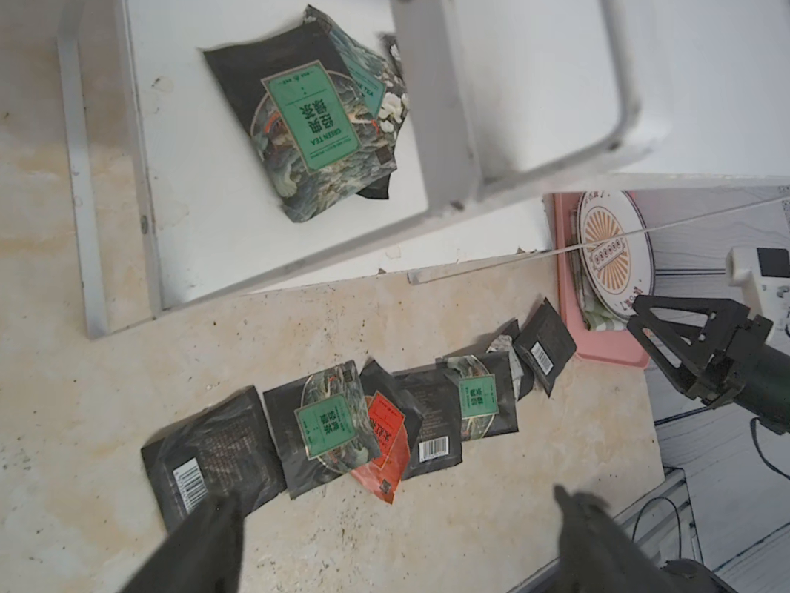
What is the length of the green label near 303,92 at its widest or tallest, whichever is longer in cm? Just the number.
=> 5
